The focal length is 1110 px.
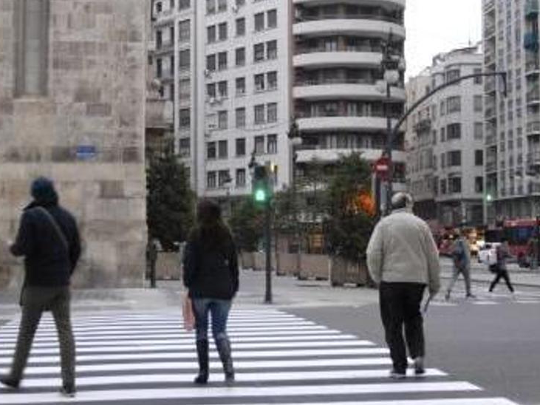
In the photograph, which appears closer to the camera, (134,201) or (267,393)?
(267,393)

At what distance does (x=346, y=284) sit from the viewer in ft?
112

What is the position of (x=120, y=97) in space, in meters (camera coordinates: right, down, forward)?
(-4.08, -2.86, 30.25)

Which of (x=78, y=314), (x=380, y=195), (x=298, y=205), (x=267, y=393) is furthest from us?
(x=298, y=205)

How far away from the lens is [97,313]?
22.3 m

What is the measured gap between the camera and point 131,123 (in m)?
30.3

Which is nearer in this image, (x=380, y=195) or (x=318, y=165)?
(x=380, y=195)

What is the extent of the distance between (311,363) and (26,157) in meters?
19.1

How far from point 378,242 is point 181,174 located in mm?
46374

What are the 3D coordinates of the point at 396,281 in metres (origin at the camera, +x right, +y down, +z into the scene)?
(1.23, 0.76, 10.74)

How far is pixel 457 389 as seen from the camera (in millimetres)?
10164

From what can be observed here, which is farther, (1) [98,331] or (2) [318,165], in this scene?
(2) [318,165]

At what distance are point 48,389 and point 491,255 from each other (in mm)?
24900

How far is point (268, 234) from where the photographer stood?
25766mm

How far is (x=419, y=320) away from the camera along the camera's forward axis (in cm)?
1092

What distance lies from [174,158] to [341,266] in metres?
25.4

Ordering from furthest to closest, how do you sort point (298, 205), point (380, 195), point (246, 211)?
1. point (246, 211)
2. point (298, 205)
3. point (380, 195)

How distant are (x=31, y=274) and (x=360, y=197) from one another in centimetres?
2398

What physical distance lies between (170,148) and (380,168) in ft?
102

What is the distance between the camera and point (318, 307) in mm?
23730

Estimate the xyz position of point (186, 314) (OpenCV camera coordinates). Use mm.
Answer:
(-810, 1086, 10738)

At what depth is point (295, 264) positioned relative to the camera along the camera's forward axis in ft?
146

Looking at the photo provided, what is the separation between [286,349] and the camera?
13.9m
